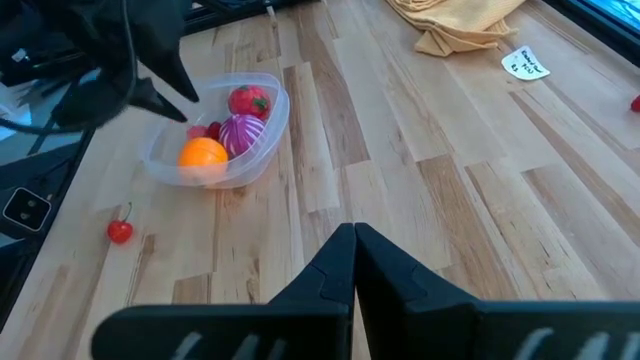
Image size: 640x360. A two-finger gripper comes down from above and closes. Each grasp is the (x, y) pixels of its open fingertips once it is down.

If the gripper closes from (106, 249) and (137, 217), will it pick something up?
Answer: Yes

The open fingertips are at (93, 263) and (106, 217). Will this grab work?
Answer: No

